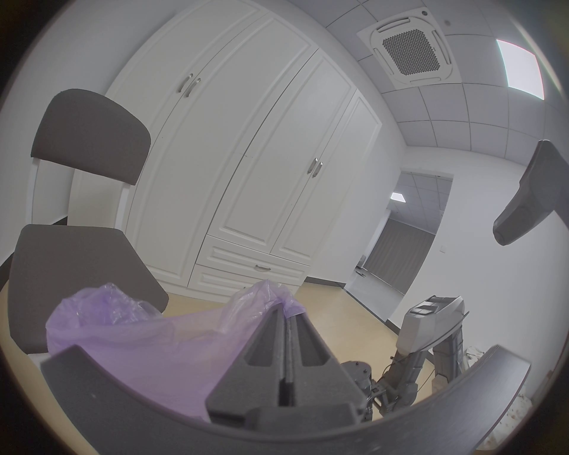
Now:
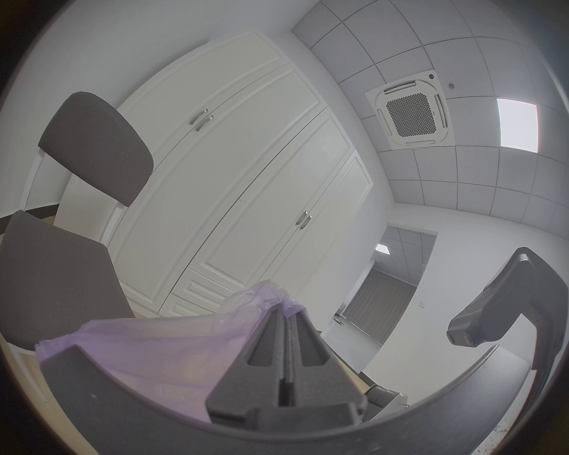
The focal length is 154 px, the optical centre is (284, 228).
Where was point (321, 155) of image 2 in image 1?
[323, 98]
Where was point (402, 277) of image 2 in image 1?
[419, 226]
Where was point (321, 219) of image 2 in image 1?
[332, 164]
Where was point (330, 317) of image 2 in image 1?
[351, 269]
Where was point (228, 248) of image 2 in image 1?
[243, 207]
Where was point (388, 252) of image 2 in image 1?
[403, 200]
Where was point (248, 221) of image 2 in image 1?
[258, 176]
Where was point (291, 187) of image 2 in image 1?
[297, 134]
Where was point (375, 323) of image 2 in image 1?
[395, 273]
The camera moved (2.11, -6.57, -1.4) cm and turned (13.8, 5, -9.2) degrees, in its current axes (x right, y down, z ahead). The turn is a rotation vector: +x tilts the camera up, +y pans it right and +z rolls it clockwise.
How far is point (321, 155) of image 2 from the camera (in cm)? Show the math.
In image 1: (323, 98)
Lens distortion: too large to triangulate
Depth by eye ~ 94.4 cm
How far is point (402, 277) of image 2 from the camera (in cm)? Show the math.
In image 1: (419, 226)
Lens distortion: too large to triangulate
Depth by eye ~ 534.4 cm
